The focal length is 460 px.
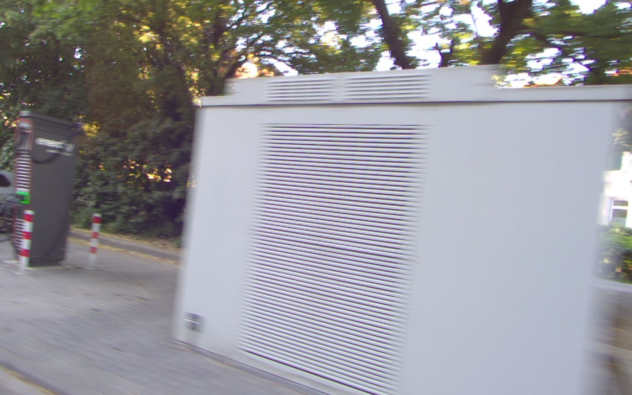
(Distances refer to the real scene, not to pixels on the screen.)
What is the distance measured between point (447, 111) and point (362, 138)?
0.64 m

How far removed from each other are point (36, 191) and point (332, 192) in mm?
5414

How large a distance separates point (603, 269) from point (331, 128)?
2.02 metres

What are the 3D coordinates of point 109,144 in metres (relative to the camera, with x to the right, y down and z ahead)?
(-5.53, -1.36, 11.77)

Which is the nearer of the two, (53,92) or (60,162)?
(60,162)

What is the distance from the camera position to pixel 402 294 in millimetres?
3391

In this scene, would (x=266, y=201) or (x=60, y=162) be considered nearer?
(x=266, y=201)

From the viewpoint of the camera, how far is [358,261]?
3559mm

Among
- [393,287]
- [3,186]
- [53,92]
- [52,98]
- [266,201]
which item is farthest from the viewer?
[53,92]

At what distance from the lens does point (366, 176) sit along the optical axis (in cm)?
358

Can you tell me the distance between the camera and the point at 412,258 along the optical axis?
335 centimetres

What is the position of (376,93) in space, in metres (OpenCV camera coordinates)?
(0.45, -0.76, 3.60)

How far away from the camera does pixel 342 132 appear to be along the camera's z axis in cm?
368

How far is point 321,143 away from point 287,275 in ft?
3.57

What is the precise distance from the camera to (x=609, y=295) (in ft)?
9.42

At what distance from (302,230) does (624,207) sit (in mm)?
2119

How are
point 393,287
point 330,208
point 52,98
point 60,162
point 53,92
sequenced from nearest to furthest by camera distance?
1. point 393,287
2. point 330,208
3. point 60,162
4. point 52,98
5. point 53,92

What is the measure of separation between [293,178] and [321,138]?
15.6 inches

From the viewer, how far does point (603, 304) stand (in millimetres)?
2881

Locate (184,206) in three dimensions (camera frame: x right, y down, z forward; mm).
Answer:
(-3751, 248, 12701)

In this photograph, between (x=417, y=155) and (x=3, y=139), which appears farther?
(x=3, y=139)

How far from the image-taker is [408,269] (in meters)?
3.37

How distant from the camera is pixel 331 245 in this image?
3.67 meters
